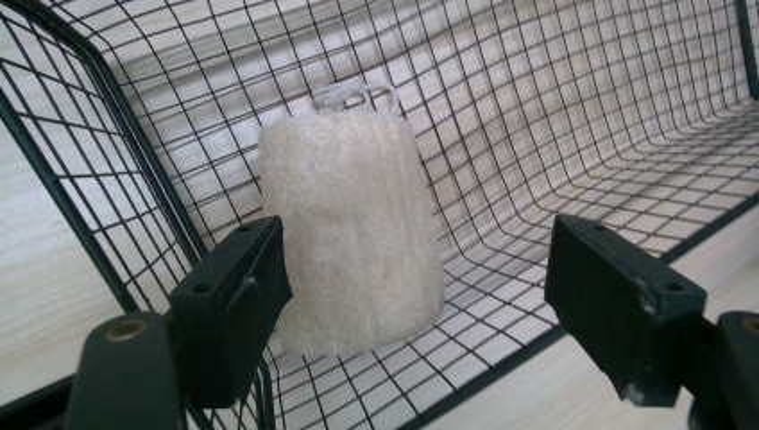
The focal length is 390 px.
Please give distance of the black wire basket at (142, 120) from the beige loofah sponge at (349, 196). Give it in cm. about 9.5 cm
